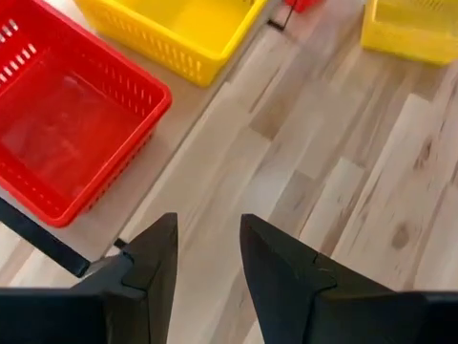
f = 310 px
**Question:** need to line the fingers up with the red basket at (x=43, y=104), which way, left or right?
Options: right | left
**Answer:** left

**Question:** What is the Euclidean distance from the gripper fingertips to the yellow basket at (x=149, y=25)?
Options: 0.18 m | 1.37 m | 0.35 m | 0.69 m
**Answer:** 0.18 m

**Question:** How far away along the pointing direction is the red basket at (x=43, y=104) from the gripper fingertips?
Options: 0.17 m | 0.25 m
**Answer:** 0.17 m

